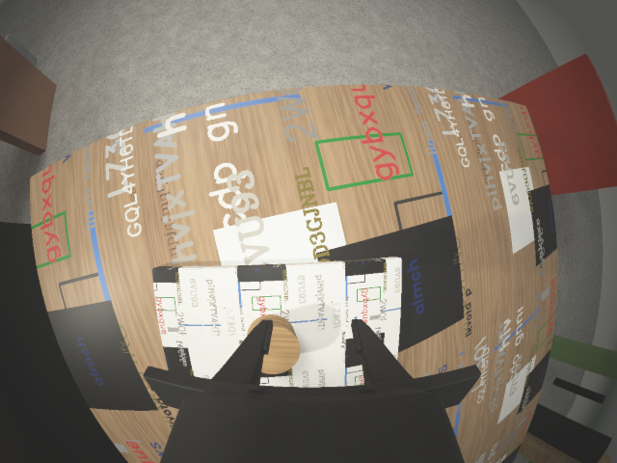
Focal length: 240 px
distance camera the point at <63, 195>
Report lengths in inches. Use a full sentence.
In this image, the depth of the point at <63, 195> is roughly 6.4 in.
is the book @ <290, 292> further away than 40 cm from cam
no
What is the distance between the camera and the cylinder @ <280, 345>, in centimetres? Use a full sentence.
The cylinder @ <280, 345> has a depth from the camera of 16.2 cm.
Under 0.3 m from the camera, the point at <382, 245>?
yes
